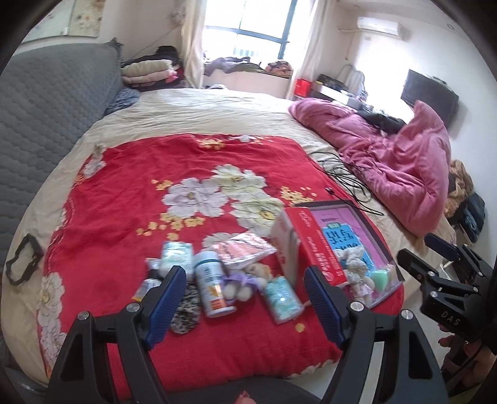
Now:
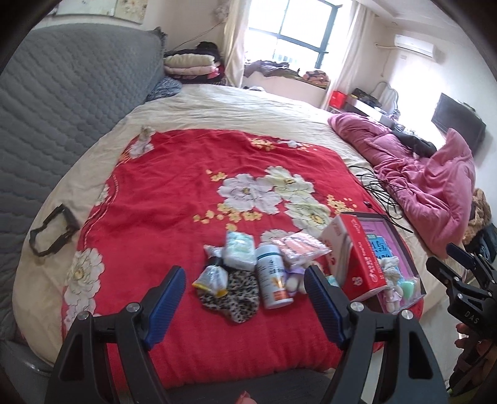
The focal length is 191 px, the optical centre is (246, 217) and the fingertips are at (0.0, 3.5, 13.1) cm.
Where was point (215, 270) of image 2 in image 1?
[151, 283]
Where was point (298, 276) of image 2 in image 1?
[235, 283]
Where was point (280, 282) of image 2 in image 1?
[218, 290]
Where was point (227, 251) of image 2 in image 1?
[161, 263]
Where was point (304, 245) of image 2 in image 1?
[246, 248]
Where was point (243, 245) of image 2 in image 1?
[178, 255]
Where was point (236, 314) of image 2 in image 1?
[178, 326]
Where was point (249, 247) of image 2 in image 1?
[184, 256]
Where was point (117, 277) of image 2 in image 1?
[75, 297]
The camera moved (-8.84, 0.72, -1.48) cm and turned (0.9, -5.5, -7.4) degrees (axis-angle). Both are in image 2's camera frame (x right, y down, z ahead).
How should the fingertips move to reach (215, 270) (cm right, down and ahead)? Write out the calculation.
Same point in image 1: (151, 283)
Lens distortion: too large to triangulate
Depth by eye: about 29.1 cm
Right of the camera: about -4.9 cm
Down from the camera: about 8.5 cm
Offset = (right, down, depth) - fingertips = (-4.9, 8.5, 29.1) - (0.0, 3.5, 13.1) = (-4.9, 5.0, 16.0) cm
If I closed now, would that point be between the fingertips? no
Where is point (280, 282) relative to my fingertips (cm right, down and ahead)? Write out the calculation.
Same point in image 1: (218, 290)
Lens distortion: too large to triangulate
Depth by eye: about 29.5 cm
Right of the camera: about 5.5 cm
Down from the camera: about 10.6 cm
Offset = (right, down, depth) - fingertips = (5.5, 10.6, 29.5) - (0.0, 3.5, 13.1) = (5.5, 7.1, 16.4) cm
If I closed now, would that point be between the fingertips? no
